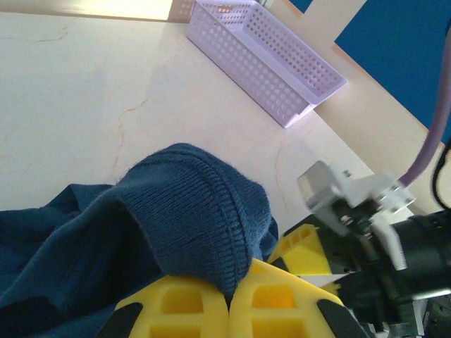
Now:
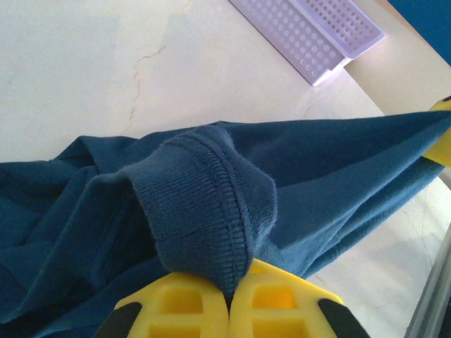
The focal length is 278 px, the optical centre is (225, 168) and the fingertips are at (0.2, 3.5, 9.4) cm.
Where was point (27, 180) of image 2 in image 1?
[19, 226]
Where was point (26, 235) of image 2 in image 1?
[14, 276]
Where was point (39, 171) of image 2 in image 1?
[30, 217]
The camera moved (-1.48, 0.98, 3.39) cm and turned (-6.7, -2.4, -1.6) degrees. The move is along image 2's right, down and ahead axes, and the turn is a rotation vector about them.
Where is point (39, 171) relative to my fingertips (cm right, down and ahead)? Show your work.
Match in image 1: (30, 217)
Lens distortion: small
Corrected for the turn = (30, 217) rotated by (6.7, 2.4, 1.6) degrees = (48, 178)
Disparity in x = 48 - 39 = 9 px, too small to triangulate
Depth by eye ≈ 21.8 cm
Right of the camera ≈ -14.8 cm
Down from the camera ≈ 0.2 cm
From the fingertips = (right, down, depth) - fingertips = (-14.8, 0.2, 21.8) - (0.2, 3.5, 9.4) = (-15.0, -3.3, 12.4) cm
Would the fingertips close on that exact spot? no
